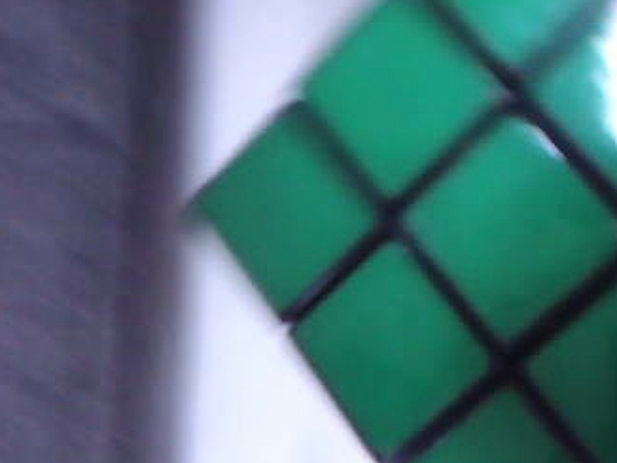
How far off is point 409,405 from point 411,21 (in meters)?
0.04

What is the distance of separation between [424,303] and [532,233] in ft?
0.05

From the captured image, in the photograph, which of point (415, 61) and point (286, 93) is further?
point (286, 93)

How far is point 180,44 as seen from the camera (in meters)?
0.17

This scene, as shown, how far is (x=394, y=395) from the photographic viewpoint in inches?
3.80

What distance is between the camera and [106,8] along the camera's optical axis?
165 millimetres

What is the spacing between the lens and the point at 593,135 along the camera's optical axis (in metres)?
0.08

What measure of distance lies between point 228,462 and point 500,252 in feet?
0.34

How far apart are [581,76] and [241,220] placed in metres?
0.04

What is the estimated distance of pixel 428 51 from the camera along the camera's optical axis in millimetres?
92

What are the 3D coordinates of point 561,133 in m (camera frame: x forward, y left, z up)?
(0.085, -0.026, 0.010)

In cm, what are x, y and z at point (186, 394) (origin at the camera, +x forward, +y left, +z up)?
(17.9, 2.4, -3.2)

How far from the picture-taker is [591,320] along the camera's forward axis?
0.09 m

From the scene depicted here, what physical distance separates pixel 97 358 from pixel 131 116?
0.152ft

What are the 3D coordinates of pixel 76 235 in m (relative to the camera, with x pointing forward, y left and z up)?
(0.168, 0.043, 0.000)

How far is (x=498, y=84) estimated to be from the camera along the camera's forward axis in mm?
88

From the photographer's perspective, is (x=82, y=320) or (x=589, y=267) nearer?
(x=589, y=267)

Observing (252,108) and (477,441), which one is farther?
(252,108)

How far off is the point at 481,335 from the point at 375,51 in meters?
0.03

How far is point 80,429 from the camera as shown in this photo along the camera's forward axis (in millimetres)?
170

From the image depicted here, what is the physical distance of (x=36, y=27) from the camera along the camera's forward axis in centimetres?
16.6
